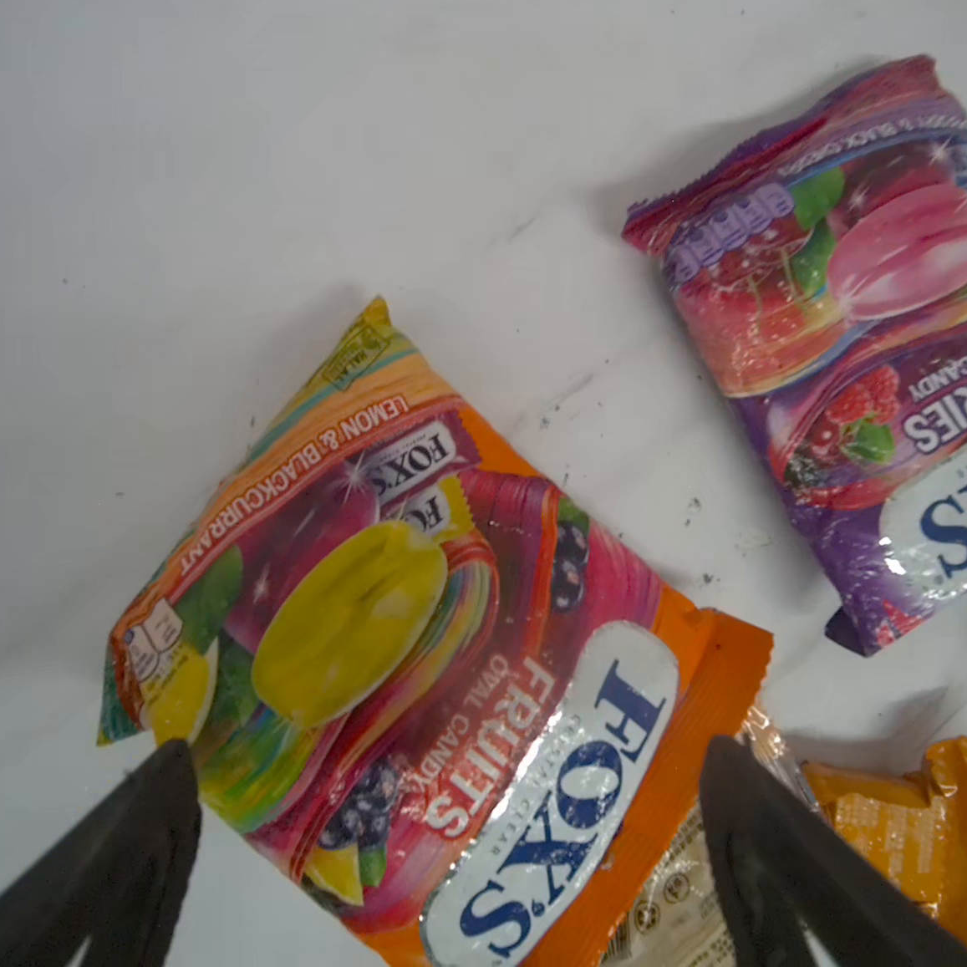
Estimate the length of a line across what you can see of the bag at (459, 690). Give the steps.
Physical size ≈ 14.6 cm
Opposite edges: (213, 499), (664, 849)
Size in the image = √((664 - 213)² + (849 - 499)²) = 571 px
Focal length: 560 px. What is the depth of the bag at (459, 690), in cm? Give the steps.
Distance = focal length × physical size / size in the image = 560 × 14.6 / 571 = 14.3 cm
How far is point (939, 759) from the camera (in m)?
0.19
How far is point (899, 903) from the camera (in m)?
0.06
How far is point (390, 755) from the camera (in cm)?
13.3
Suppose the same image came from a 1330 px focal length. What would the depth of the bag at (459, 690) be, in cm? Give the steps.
Distance = focal length × physical size / size in the image = 1330 × 14.6 / 571 = 34.0 cm
